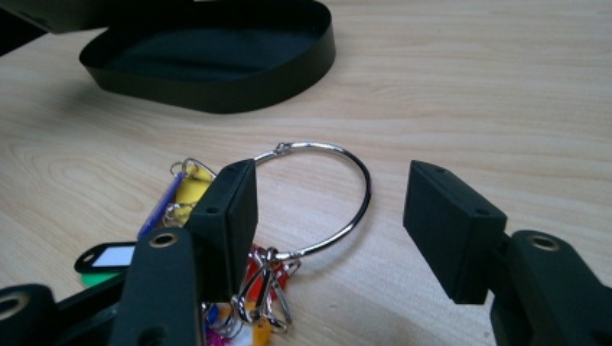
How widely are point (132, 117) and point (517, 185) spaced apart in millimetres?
291

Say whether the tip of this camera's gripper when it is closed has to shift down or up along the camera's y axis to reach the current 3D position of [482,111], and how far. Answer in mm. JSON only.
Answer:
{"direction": "up", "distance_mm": 45}

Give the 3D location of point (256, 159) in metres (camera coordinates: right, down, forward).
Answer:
(-0.032, -0.009, 0.203)

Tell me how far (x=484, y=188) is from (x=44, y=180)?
0.30m

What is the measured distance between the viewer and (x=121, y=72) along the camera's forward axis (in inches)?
11.00

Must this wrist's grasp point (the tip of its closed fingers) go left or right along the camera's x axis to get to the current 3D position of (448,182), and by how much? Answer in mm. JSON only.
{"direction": "right", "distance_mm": 30}

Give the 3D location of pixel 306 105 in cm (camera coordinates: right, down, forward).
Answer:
(0.1, -5.0, 23.7)

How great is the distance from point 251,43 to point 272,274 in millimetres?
271

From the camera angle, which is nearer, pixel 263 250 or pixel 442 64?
pixel 263 250

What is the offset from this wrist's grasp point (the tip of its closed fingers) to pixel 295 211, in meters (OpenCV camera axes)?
(-0.014, 0.014, 0.059)

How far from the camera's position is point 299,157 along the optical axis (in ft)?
0.66

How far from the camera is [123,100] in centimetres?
30.2

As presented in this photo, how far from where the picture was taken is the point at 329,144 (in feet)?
0.64

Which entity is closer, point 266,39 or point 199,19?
point 266,39

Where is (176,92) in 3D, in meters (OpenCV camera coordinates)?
(-0.106, -0.066, 0.257)

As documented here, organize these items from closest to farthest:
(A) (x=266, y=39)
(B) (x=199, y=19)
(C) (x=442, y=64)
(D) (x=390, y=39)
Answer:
(C) (x=442, y=64), (D) (x=390, y=39), (A) (x=266, y=39), (B) (x=199, y=19)

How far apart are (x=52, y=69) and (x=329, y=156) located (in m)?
0.41

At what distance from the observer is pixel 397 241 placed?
0.15 meters

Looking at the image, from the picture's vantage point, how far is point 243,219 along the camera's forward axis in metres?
0.08

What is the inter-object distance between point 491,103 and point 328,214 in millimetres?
130

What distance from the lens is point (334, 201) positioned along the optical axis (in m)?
0.17

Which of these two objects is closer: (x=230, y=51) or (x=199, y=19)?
(x=230, y=51)

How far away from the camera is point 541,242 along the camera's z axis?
6.6 cm

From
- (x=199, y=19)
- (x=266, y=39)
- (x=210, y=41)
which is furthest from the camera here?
(x=199, y=19)

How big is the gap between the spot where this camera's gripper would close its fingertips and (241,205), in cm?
3.9

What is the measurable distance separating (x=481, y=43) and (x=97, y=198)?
0.31m

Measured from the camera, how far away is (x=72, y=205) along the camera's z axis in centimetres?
21.1
